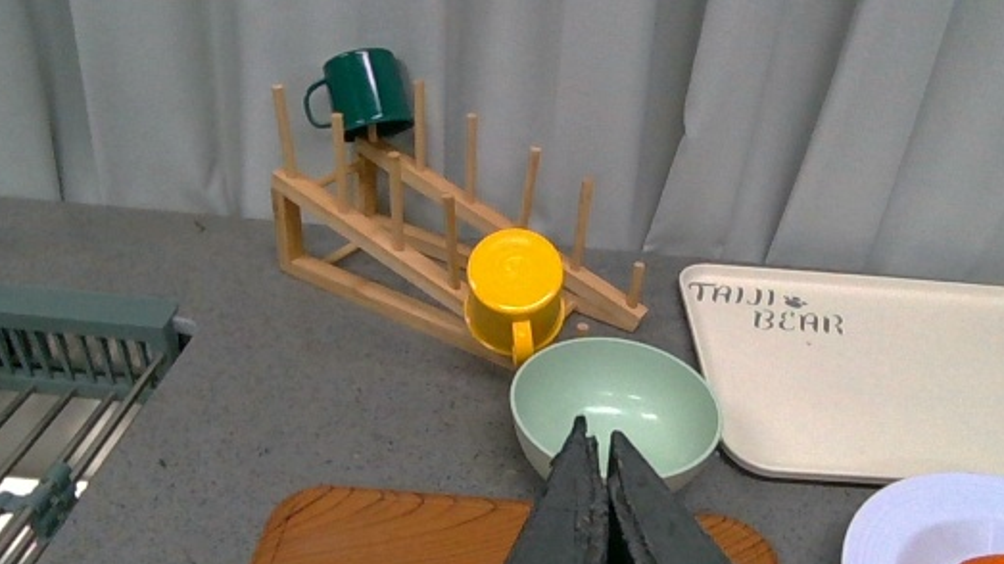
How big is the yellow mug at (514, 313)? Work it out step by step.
Real size ~ 9.3 cm
Endpoints: (514, 229), (514, 361)
Size in the image = 361 - 229 = 132 px
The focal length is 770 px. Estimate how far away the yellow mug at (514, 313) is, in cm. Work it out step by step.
Distance from the camera = focal length * real size / size in the image = 770 * 9.3 / 132 = 54.3 cm
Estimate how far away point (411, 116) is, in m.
0.71
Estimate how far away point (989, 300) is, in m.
0.76
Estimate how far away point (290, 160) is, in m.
0.65
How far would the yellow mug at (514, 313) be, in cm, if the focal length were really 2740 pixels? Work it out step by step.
Distance from the camera = focal length * real size / size in the image = 2740 * 9.3 / 132 = 193.0 cm
